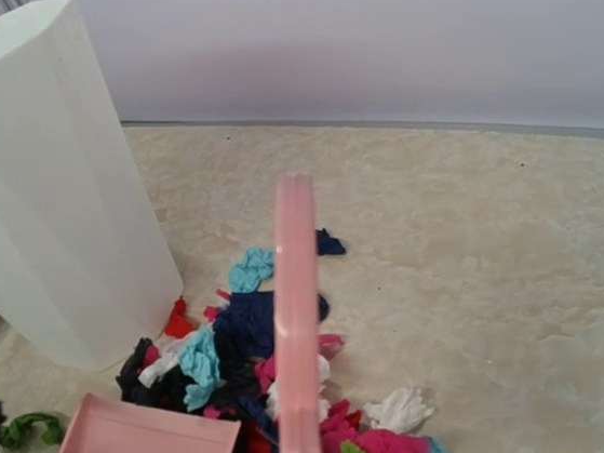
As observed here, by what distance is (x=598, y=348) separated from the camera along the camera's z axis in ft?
1.22

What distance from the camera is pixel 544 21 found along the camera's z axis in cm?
52.4

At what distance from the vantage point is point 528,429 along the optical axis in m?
0.34

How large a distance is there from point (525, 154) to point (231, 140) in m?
0.38

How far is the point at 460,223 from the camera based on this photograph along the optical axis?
0.51 meters

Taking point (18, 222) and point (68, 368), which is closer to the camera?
point (18, 222)

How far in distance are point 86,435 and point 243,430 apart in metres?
0.13

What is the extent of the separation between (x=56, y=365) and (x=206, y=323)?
163mm

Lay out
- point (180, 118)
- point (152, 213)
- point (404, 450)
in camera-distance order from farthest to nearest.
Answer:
point (180, 118) > point (152, 213) > point (404, 450)

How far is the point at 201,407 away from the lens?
38.3cm

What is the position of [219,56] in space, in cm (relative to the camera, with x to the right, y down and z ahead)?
(-11.4, -23.6, 74.5)

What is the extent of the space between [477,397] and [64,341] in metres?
0.34

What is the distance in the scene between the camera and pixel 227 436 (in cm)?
35.9

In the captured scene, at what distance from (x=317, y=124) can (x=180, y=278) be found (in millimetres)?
294

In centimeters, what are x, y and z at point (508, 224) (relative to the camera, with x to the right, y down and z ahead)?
(19.0, -0.2, 49.0)

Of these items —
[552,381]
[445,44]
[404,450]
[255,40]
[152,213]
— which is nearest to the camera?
[404,450]

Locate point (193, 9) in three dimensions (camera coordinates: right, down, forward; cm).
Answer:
(-14.4, -29.2, 70.4)

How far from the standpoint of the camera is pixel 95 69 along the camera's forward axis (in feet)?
1.29

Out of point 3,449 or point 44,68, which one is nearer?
point 44,68

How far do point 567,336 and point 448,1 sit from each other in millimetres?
368

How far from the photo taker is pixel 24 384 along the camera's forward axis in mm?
500

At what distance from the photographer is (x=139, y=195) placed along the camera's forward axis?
0.46 metres

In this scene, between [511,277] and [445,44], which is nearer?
[511,277]
